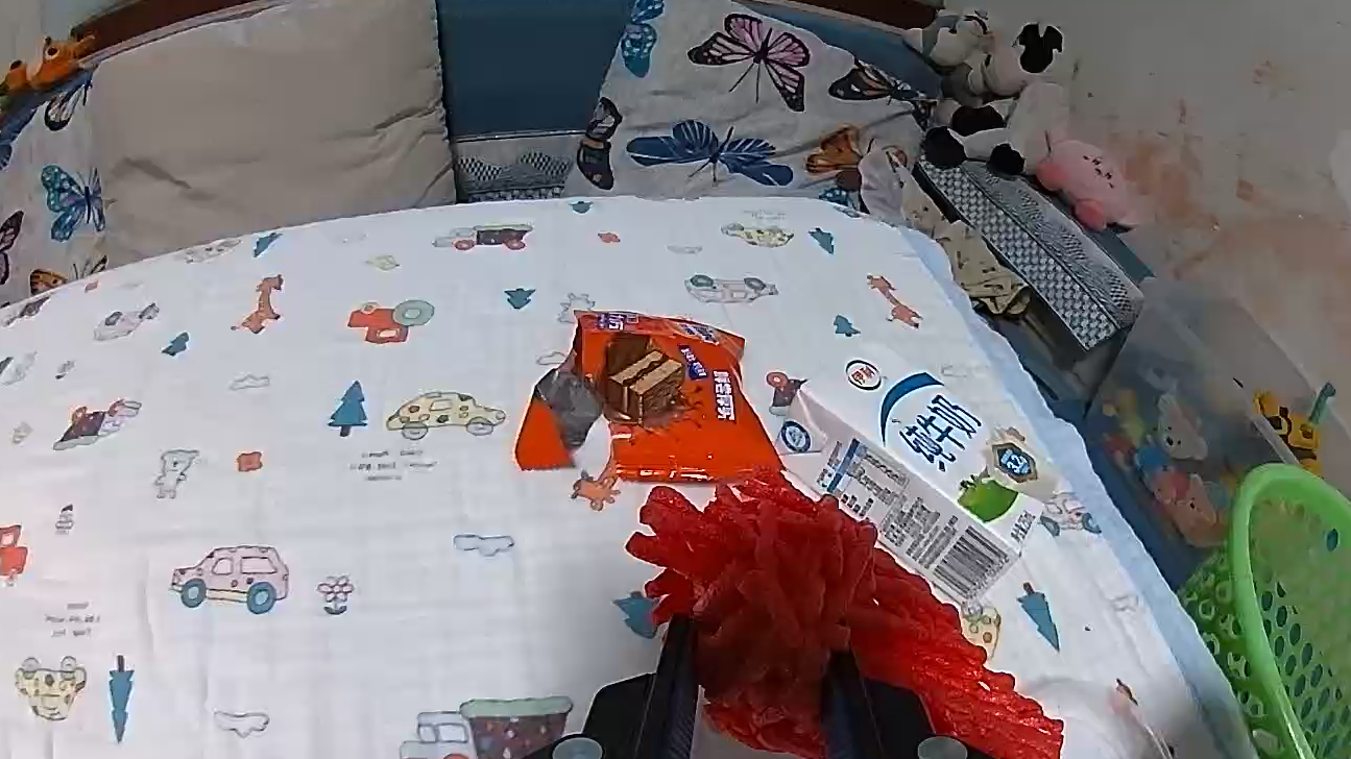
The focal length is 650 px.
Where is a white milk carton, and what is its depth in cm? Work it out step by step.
Location: (951, 485)
Endpoints: (806, 381), (1022, 542)
Size in pixels = √((1022 − 806)² + (542 − 381)²) = 269 px
Actual size ≈ 10.4 cm
Depth = focal length × actual size ÷ size in pixels = 650 × 10.4 ÷ 269 = 25.1 cm
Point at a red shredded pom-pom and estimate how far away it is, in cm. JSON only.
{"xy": [783, 580], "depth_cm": 12.6}
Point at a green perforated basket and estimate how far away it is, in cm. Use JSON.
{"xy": [1282, 589], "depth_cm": 37.6}
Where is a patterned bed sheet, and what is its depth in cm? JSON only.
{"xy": [262, 570], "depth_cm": 18.4}
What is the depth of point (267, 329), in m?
0.26
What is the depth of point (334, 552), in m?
0.20
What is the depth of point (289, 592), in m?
0.18
